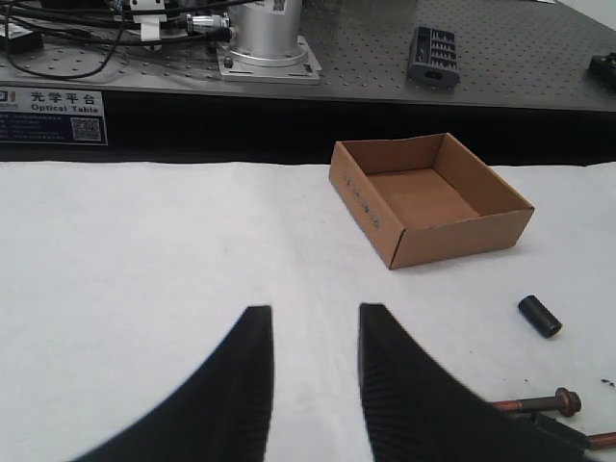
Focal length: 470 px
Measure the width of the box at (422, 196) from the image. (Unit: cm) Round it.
17 cm
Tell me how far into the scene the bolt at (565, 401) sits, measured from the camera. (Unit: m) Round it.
0.34 m
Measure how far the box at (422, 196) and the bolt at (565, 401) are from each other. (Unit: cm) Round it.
25 cm
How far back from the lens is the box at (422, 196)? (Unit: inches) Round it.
21 in
